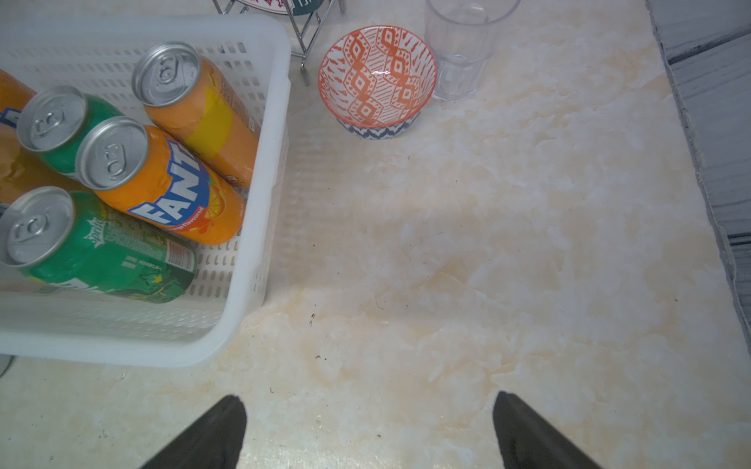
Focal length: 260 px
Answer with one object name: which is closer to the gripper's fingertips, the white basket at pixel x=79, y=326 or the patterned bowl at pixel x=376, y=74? The white basket.
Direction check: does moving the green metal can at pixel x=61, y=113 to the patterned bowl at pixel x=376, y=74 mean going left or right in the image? Right.
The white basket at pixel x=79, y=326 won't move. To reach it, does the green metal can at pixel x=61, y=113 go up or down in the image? Down.
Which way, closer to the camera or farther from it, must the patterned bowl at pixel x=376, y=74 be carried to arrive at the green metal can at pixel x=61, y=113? Closer.
